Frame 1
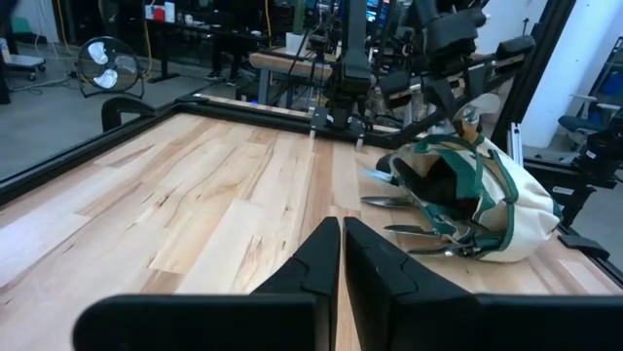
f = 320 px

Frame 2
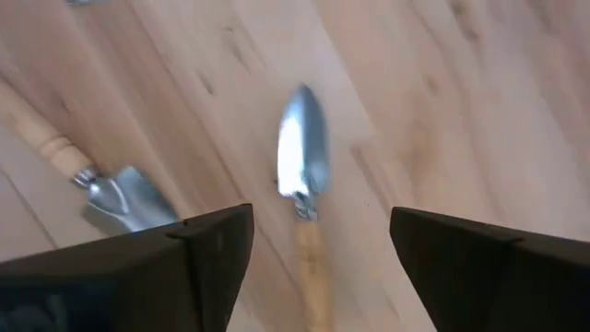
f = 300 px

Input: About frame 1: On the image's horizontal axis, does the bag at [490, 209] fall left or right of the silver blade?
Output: right
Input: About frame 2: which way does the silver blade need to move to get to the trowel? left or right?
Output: left
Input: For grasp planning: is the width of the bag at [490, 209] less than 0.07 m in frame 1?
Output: no
